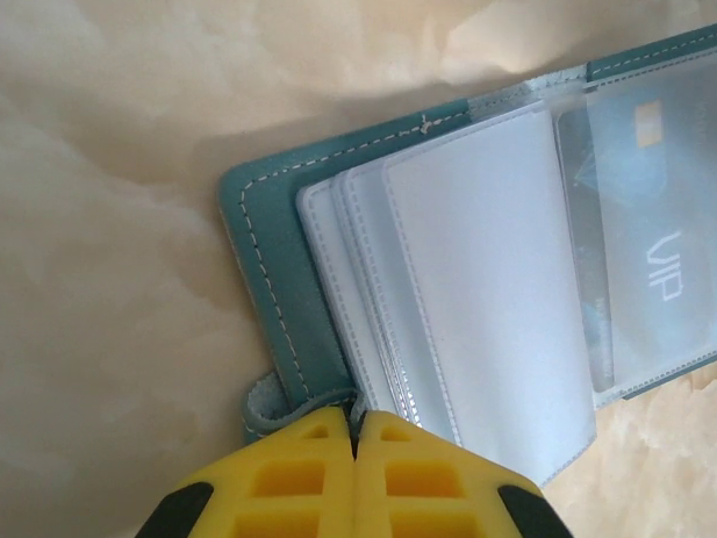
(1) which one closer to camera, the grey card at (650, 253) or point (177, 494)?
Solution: point (177, 494)
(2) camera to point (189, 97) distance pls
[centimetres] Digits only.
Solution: 7.8
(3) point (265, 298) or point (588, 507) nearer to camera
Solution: point (265, 298)
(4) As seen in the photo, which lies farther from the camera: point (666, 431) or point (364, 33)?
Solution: point (666, 431)
